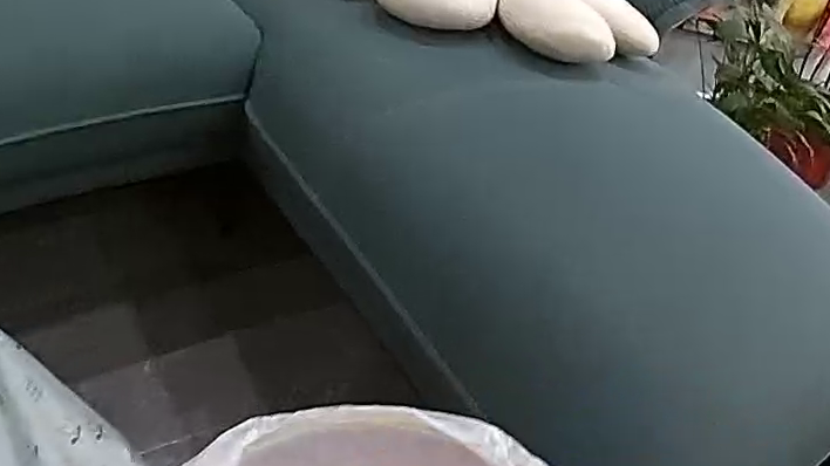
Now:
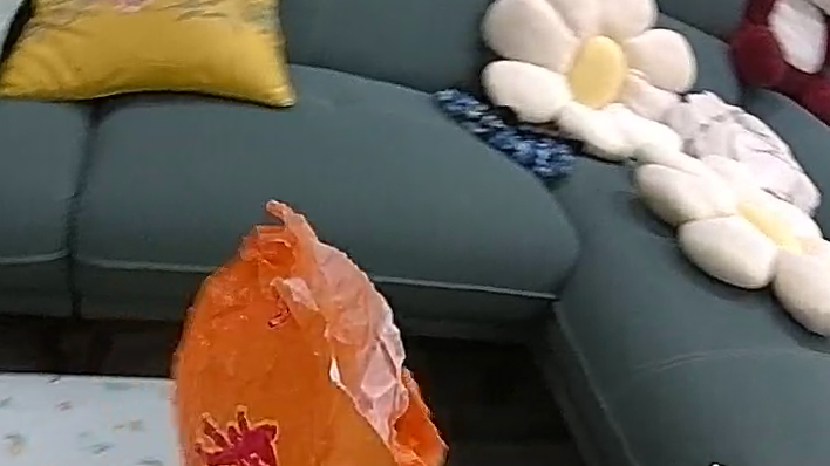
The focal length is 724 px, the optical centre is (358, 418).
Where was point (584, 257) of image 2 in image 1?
[267, 45]
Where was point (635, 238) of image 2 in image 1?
[328, 11]
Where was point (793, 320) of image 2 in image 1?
[530, 51]
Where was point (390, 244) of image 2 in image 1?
[38, 92]
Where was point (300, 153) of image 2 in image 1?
out of view
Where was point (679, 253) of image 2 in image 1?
[379, 12]
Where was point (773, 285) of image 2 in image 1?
[499, 19]
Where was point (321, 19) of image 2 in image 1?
out of view
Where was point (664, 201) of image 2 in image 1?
out of view
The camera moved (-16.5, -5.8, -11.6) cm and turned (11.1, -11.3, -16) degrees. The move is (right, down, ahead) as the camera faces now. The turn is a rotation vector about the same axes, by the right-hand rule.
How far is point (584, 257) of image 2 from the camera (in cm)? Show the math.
In image 1: (267, 45)
Lens distortion: too large to triangulate
Depth by eye ≈ 100.6 cm
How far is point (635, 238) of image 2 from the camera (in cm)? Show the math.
In image 1: (328, 11)
Lens distortion: too large to triangulate
Depth by eye ≈ 101.2 cm
